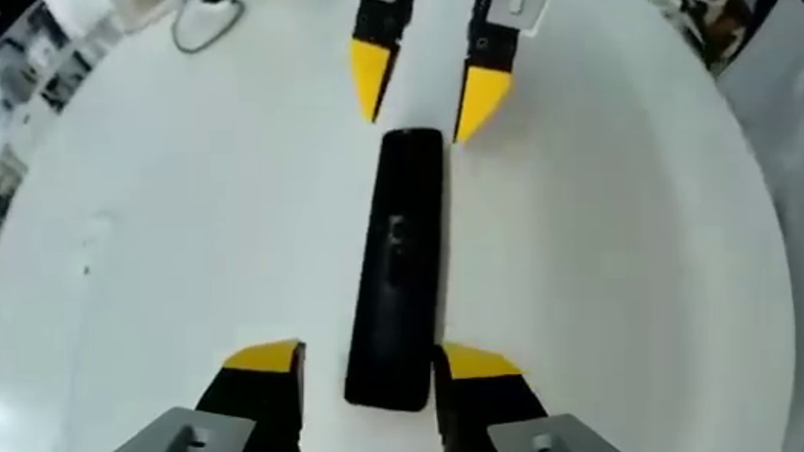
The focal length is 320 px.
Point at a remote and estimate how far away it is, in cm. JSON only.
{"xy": [398, 266], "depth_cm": 15.4}
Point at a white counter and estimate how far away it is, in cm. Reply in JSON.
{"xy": [159, 246], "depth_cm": 20.9}
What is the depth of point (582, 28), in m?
0.24
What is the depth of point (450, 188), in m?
0.18
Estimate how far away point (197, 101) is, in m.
0.30
